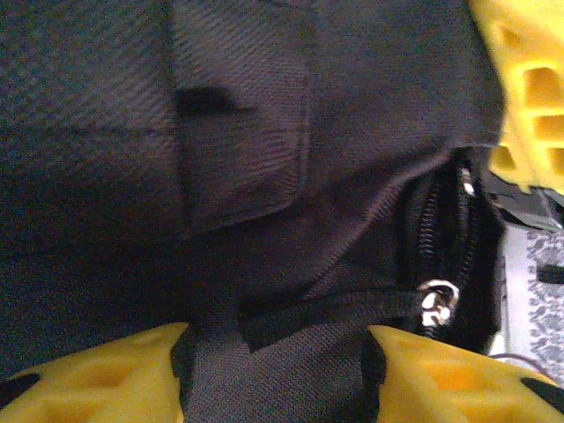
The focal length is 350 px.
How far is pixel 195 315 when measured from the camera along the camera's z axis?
93 mm

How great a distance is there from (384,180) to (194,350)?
0.226ft

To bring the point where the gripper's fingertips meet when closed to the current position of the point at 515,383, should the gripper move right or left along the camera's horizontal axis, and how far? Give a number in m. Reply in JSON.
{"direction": "right", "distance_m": 0.042}

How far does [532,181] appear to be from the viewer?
105 millimetres

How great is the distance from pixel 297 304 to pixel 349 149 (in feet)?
0.150

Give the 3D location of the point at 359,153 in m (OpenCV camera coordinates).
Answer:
(0.022, -0.016, 0.092)

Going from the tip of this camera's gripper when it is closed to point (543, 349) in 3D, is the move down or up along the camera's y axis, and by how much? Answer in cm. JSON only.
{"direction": "down", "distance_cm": 20.1}

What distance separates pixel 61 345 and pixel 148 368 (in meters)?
0.029

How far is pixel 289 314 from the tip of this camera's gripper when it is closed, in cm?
0.8

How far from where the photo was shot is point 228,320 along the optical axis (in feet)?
0.317

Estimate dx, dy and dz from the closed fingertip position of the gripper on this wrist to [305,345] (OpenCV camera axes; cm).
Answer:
(0.8, 0.7, 1.6)

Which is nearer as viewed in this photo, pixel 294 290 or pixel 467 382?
pixel 467 382

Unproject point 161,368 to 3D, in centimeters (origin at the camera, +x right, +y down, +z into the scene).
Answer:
(-2.3, 3.2, 7.0)

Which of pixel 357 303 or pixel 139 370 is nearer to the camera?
pixel 139 370

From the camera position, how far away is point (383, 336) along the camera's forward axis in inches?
3.23

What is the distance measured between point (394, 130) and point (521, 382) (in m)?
0.060

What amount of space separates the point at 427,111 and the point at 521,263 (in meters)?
0.635

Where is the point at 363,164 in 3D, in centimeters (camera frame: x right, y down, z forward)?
(2.3, -1.3, 9.2)

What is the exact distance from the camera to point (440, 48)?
83mm

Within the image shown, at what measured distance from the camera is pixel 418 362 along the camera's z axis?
0.229 feet

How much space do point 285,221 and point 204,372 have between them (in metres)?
0.049

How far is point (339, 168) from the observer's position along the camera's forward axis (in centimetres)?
9.3

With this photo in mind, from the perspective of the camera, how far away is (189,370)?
3.53 inches

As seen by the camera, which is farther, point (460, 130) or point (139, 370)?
point (460, 130)

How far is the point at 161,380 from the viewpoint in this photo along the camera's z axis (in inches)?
2.75
